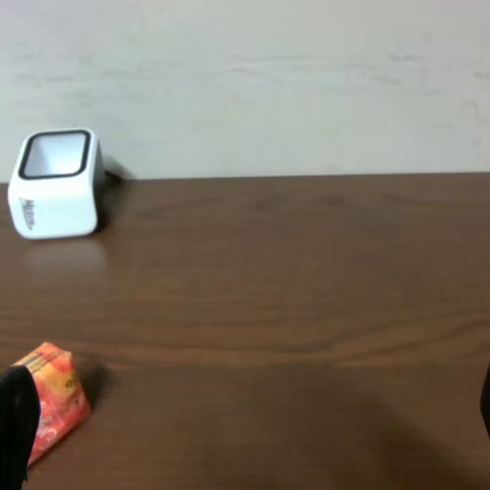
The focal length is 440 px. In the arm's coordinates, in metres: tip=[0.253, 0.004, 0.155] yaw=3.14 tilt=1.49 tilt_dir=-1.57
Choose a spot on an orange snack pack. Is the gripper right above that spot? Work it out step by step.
Orange snack pack: at (48, 362)
Going straight down, the gripper lands: below the picture
Offset right in the picture: about -0.120 m
Offset up in the picture: about 0.117 m
Picture right, in the arm's axes = (cos(yaw), sin(yaw)) = (cos(3.14), sin(3.14)) = (-1.000, 0.002)
Picture up, in the arm's axes = (-sin(yaw), cos(yaw)) = (-0.002, -1.000)
Move = offset right * picture right + offset up * picture up = -0.120 * (-1.000, 0.002) + 0.117 * (-0.002, -1.000) = (0.120, -0.117) m
Goal = tip + move = (0.253, 0.004) + (0.120, -0.117) = (0.373, -0.113) m
Length of the move = sqrt(0.120^2 + (-0.117)^2) = 0.168 m
Lined up (within 0.02 m)? 0.168 >= 0.02, so no
